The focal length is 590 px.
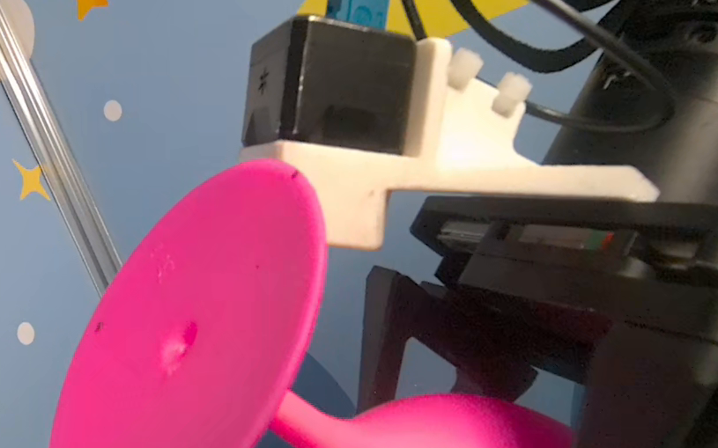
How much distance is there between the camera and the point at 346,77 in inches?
4.89

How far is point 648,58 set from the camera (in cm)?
18.8

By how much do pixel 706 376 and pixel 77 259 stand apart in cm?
72.1

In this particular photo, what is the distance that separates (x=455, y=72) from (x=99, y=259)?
69.5 cm

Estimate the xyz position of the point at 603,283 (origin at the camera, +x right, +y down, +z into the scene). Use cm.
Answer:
(5.0, 1.3, 15.0)

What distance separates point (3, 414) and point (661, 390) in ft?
1.970

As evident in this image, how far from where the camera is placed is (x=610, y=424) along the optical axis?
13.6 cm

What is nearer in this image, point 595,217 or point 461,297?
point 595,217

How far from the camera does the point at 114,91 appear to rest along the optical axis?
0.681m

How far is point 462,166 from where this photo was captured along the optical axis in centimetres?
13.4

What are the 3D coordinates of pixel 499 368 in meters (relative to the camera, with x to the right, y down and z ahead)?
(0.040, 0.043, 0.205)

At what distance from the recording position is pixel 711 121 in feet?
0.568

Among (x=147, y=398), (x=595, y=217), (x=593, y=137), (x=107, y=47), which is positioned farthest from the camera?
(x=107, y=47)

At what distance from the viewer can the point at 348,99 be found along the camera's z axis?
12.5 cm

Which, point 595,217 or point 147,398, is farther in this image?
point 595,217

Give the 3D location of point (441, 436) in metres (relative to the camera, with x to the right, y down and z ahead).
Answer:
(0.017, 0.045, 0.145)

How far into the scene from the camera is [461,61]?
13.6cm

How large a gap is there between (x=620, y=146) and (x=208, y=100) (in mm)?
558

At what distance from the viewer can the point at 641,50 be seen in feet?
0.628

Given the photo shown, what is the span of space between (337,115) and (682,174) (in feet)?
0.301

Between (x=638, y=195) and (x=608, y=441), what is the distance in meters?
0.056

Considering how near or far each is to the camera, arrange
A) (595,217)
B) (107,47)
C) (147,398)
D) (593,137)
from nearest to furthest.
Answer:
(147,398) → (595,217) → (593,137) → (107,47)
